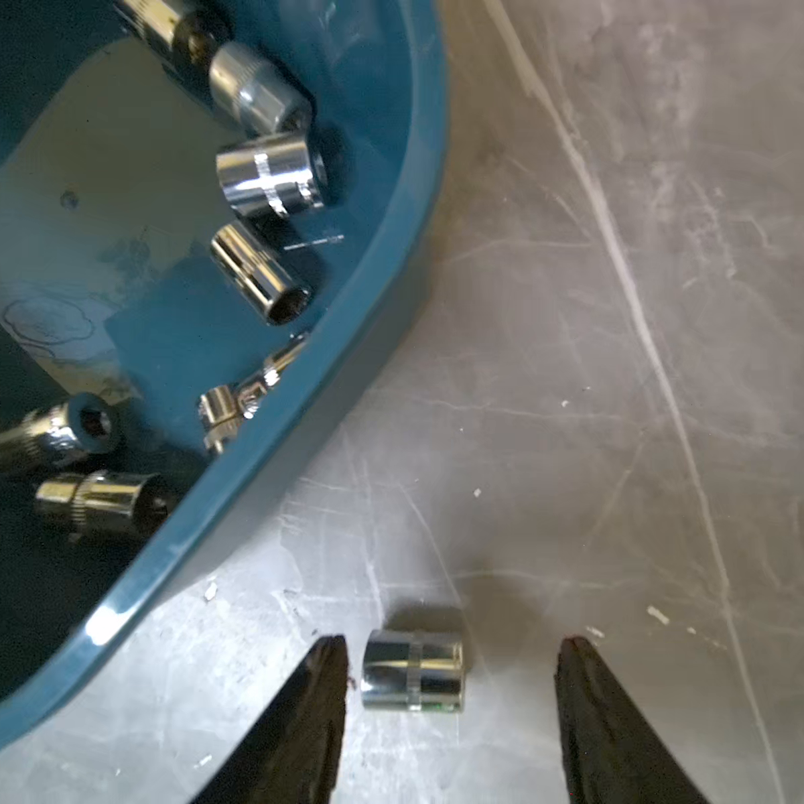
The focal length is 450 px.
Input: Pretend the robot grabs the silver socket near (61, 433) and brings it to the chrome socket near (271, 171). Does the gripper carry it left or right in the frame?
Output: right
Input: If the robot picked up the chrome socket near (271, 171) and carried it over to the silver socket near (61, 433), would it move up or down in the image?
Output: down
